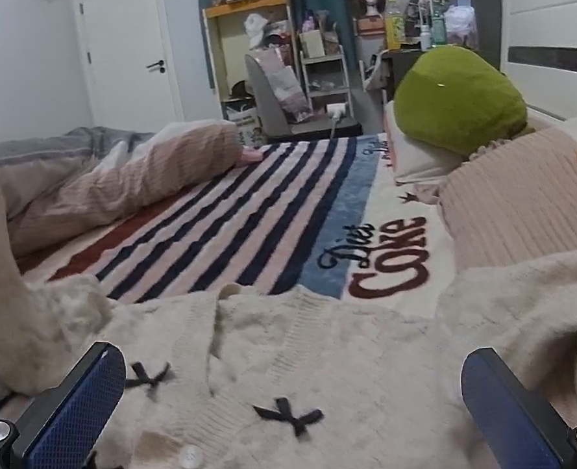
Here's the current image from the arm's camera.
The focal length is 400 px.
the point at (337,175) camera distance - 1.0 meters
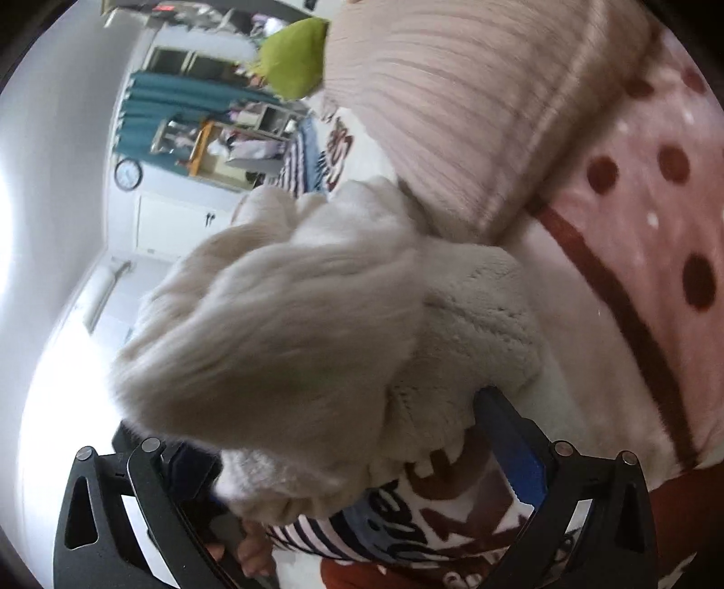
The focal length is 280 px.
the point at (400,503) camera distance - 0.2 meters
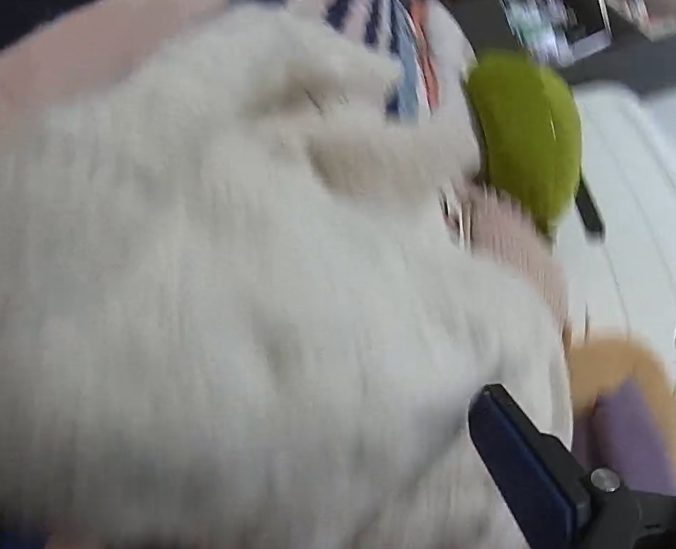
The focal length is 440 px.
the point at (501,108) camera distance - 0.7 meters
